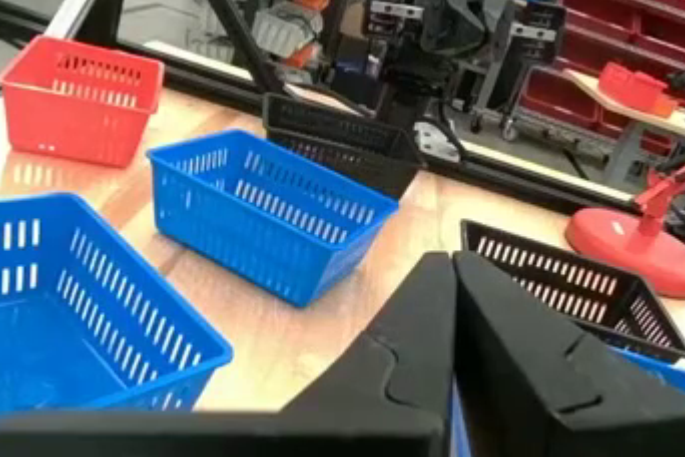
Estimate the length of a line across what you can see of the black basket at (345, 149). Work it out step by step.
Real span ≈ 16.8 cm
Opposite edges: (264, 103), (416, 172)
Span in the image = √((416 − 264)² + (172 − 103)²) = 167 px
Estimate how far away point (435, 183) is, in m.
0.720
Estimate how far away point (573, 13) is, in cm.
370.0
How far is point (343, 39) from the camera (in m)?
3.621
